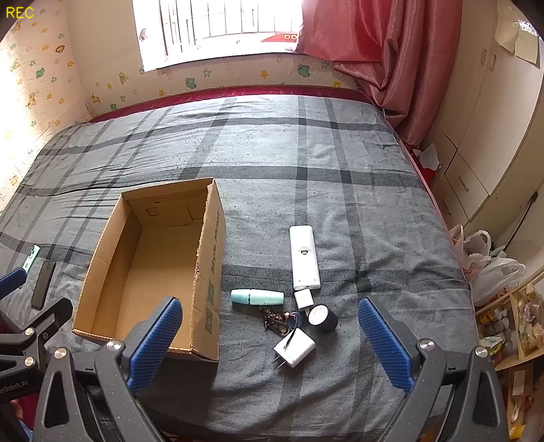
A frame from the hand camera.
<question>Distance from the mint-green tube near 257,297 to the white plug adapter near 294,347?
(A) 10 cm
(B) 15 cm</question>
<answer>A</answer>
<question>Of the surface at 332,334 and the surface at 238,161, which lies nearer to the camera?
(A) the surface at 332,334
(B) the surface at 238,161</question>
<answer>A</answer>
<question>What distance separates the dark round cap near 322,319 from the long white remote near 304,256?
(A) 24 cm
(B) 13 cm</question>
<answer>B</answer>
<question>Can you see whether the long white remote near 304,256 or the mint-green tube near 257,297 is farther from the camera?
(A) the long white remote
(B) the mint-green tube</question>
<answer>A</answer>
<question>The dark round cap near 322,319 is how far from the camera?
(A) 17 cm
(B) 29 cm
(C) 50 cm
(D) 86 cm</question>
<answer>B</answer>
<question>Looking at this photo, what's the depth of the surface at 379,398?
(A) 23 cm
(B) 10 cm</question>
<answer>A</answer>
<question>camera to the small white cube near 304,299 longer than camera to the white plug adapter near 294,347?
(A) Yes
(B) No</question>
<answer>A</answer>
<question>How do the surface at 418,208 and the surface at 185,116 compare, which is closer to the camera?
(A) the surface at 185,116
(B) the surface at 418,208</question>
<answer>B</answer>
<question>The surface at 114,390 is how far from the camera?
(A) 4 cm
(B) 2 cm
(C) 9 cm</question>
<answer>A</answer>
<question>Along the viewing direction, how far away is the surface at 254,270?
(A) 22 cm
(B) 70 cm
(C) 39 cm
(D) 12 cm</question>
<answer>C</answer>
